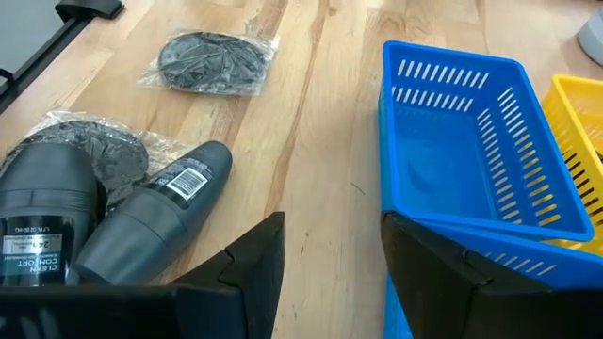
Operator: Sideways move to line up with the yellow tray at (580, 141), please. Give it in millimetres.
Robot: right by 168 millimetres
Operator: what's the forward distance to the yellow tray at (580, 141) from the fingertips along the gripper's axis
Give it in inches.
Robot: roughly 3.7 inches
